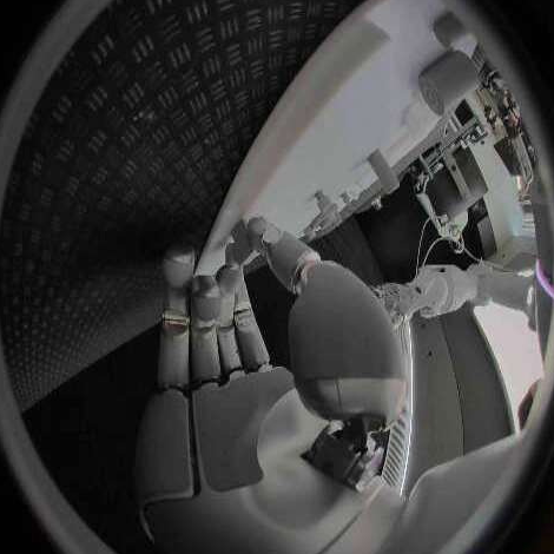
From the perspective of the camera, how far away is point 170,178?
0.056 m

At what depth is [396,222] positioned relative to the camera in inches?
82.30

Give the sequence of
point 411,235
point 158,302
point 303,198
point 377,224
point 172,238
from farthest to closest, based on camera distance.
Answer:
point 377,224, point 411,235, point 158,302, point 303,198, point 172,238

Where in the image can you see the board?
(373, 103)

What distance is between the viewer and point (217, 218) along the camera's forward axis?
10.0cm

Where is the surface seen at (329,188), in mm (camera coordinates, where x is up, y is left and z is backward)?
(70, -52, -142)

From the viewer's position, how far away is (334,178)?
12.6 centimetres

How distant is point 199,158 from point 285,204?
0.220 feet

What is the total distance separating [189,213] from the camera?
84 millimetres

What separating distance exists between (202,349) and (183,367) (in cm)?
1.6

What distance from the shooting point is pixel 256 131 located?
0.066m

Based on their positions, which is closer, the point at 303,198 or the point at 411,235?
the point at 303,198

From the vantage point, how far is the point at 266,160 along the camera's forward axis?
0.068 m

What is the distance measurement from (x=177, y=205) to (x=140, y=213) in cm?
2.0

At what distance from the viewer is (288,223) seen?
0.188 m

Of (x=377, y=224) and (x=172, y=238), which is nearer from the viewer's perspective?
(x=172, y=238)

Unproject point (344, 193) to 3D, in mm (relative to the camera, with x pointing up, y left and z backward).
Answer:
(117, -119, -250)

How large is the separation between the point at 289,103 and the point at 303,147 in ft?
0.060
